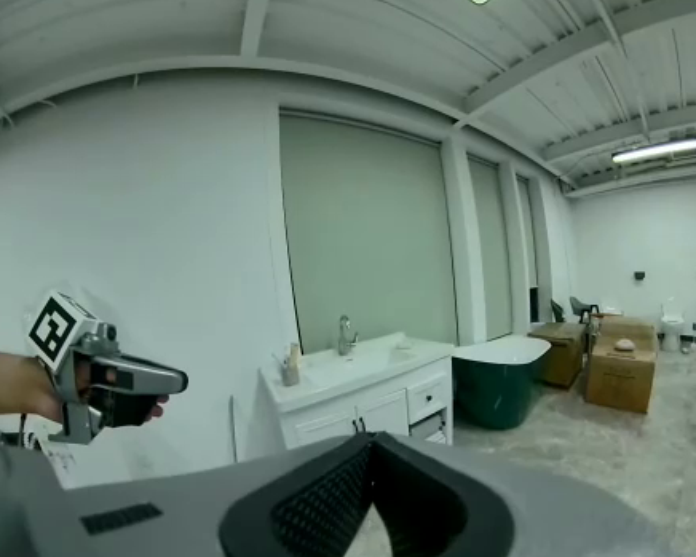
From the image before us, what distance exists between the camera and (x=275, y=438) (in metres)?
1.281

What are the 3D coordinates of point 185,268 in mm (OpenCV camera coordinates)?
(-885, -74, 1220)

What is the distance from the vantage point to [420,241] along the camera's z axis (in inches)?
81.04

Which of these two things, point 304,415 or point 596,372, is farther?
point 596,372

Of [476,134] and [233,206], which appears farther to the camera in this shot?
[476,134]

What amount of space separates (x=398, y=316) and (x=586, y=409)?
185.8cm

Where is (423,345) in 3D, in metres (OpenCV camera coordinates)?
(0.470, 0.411, 1.403)

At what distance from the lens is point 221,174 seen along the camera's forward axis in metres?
1.346

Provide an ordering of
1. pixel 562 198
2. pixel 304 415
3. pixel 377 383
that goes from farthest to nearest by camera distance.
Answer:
pixel 562 198, pixel 377 383, pixel 304 415

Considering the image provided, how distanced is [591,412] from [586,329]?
116.1 centimetres

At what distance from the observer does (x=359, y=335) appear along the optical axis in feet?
5.663

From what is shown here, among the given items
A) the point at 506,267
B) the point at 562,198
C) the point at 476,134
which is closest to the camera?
the point at 476,134

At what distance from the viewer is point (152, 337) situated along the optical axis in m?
1.099

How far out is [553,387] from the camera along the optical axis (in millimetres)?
1771

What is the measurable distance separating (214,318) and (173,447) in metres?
0.809

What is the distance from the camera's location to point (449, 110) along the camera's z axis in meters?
1.915

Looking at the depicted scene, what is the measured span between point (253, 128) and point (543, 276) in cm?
380.9

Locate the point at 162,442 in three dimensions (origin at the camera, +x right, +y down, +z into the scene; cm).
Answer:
(-109.8, 88.0, 101.2)

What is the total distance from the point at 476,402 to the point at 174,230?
220.1 cm

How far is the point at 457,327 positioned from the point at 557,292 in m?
2.125

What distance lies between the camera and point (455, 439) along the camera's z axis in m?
1.417

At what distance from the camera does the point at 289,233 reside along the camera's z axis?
160.2 cm

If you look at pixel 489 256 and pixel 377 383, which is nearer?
pixel 377 383
